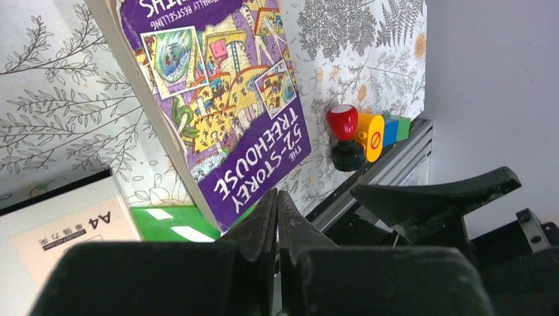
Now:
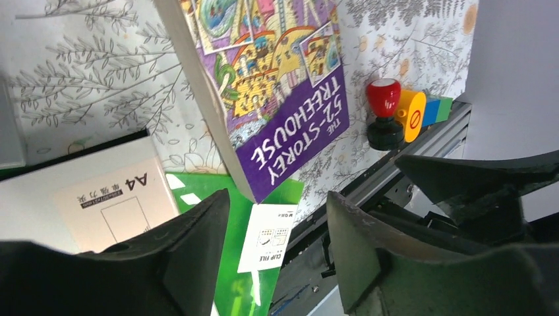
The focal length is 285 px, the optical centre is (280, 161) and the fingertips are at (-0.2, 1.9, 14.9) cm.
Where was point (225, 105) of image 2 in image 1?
[185, 142]
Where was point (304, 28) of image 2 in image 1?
[258, 67]
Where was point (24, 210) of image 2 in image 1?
out of view
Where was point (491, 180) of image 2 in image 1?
[437, 203]
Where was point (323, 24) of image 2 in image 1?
[276, 62]
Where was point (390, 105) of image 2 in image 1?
[349, 129]
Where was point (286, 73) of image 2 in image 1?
[243, 108]
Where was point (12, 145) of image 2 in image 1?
out of view
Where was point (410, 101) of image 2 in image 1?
[368, 124]
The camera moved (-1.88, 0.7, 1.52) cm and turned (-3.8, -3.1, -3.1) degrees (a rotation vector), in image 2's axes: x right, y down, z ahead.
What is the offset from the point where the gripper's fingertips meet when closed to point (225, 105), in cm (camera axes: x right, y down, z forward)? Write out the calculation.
Match in image 1: (185, 142)
Lens distortion: small
Without the rotation = (185, 142) rotated by (3.8, 3.1, 3.1) degrees = (203, 119)
Disparity in x = 203 - 225 = -22 px
Pixels from centre = 203 - 280 = -77 px
Depth = (focal length × move right - pixels from centre × move ahead) / disparity = (285 × (-1.88) - (-77) × 1.52) / (-22) = (-535.8 - (-117.04)) / (-22) = -418.76 / (-22) = 19.0 cm
Right of the camera = (x - centre x) × depth / focal length = (225 - 280) × 19.0 / 285 = -3.7 cm
Down from the camera = (y - centre y) × depth / focal length = (105 - 161) × 19.0 / 285 = -3.7 cm
From the fingertips = (right, down, depth) - fingertips = (-3.7, -3.7, 19.0) - (-0.2, 1.9, 14.9) = (-3.5, -5.6, 4.1) cm
Between the fingers? no
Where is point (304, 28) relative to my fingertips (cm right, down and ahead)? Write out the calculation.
Match in image 1: (258, 67)
Lens distortion: small
Without the rotation = (258, 67) rotated by (3.8, 3.1, 3.1) degrees = (279, 45)
Disparity in x = 279 - 304 = -25 px
Pixels from centre = 279 - 280 = -1 px
Depth = (focal length × move right - pixels from centre × move ahead) / disparity = (285 × (-1.88) - (-1) × 1.52) / (-25) = (-535.8 - (-1.52)) / (-25) = -534.28 / (-25) = 21.4 cm
Right of the camera = (x - centre x) × depth / focal length = (304 - 280) × 21.4 / 285 = 1.8 cm
Down from the camera = (y - centre y) × depth / focal length = (28 - 161) × 21.4 / 285 = -10.0 cm
From the fingertips = (right, down, depth) - fingertips = (1.8, -10.0, 21.4) - (-0.2, 1.9, 14.9) = (2.0, -11.9, 6.5) cm
Between the fingers? no
